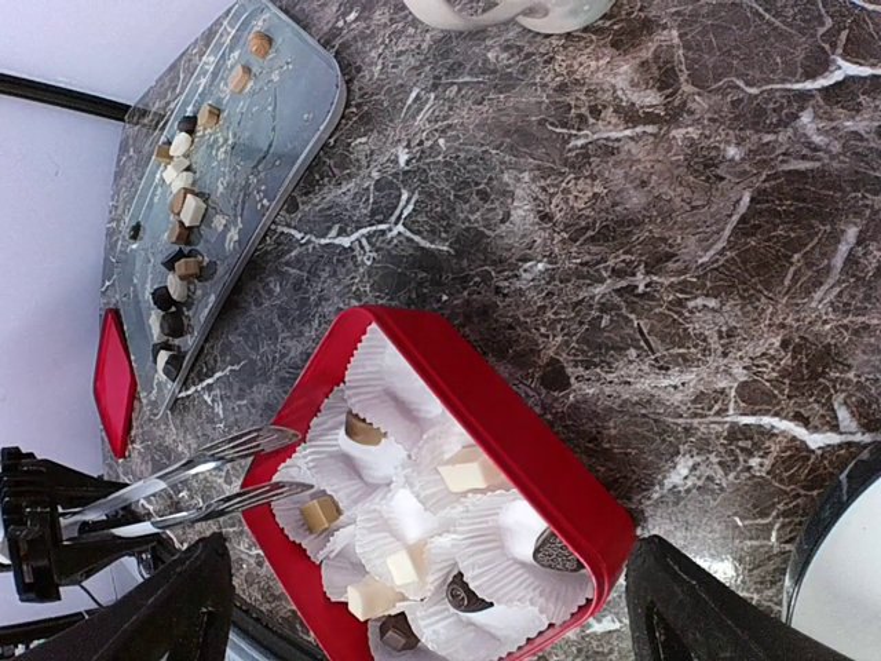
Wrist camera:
What planar nudge makes the fingers point straight at the chocolate seen at (463, 598)? A rough figure will do. Don't use digits.
Right two centimetres and down fifteen centimetres
Which is closer to the end-of-arm tool, the red box seen at (582, 512) or the tray seen at (249, 159)?
The red box
How far is the chocolate seen at (463, 598) in front of your fingers, counting only the gripper's forward direction? A rough figure will do. Don't use digits.
Eight centimetres
